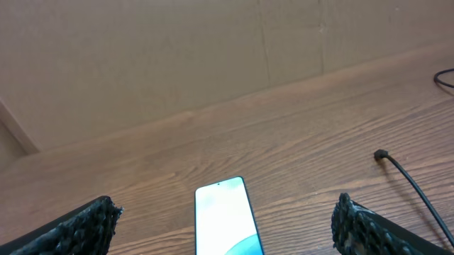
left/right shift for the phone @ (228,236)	Right by 0.1 cm
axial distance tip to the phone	11.0 cm
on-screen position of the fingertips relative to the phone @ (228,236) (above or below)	Above
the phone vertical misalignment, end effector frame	Down by 15.5 cm
